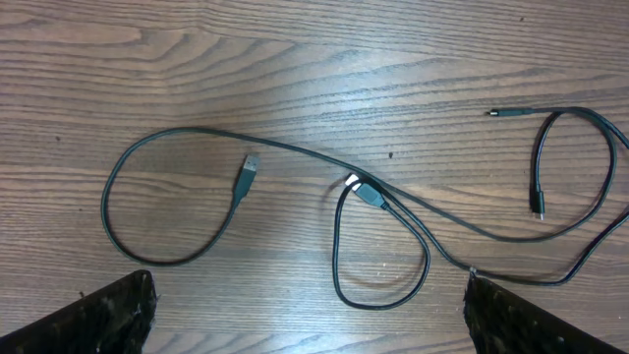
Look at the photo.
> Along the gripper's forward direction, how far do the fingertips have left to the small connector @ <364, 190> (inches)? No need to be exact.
8 inches
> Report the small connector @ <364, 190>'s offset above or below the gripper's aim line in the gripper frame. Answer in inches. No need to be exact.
3 inches down
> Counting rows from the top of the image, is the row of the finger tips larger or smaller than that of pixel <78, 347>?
smaller
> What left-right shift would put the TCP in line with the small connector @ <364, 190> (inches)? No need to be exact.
2 inches right
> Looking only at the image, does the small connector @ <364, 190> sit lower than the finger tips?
no
